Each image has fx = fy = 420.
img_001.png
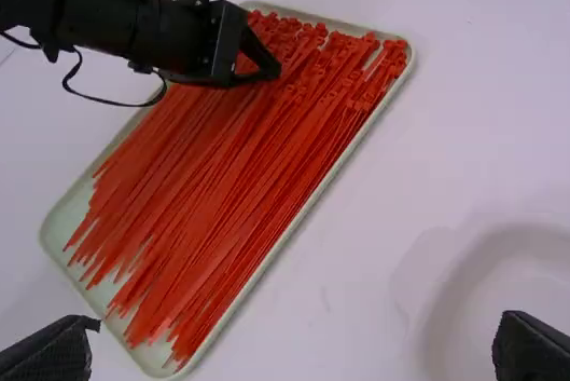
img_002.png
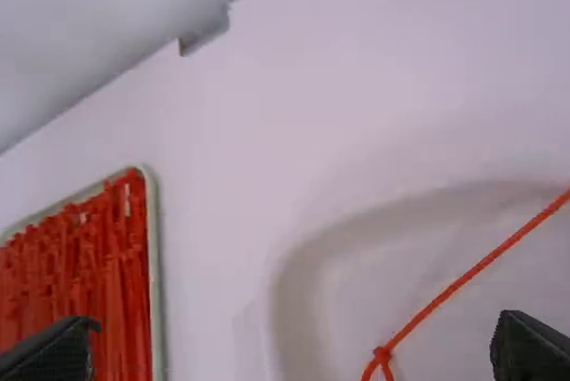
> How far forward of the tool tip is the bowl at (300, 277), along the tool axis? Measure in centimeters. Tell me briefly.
The bowl at (300, 277): 15.0 centimetres.
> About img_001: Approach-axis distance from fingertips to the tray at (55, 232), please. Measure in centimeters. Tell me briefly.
Roughly 31.6 centimetres ahead of the tips.
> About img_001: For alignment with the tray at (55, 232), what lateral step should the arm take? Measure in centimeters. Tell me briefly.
Looks like 26.0 centimetres to the left.
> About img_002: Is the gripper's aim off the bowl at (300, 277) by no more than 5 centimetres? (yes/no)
no
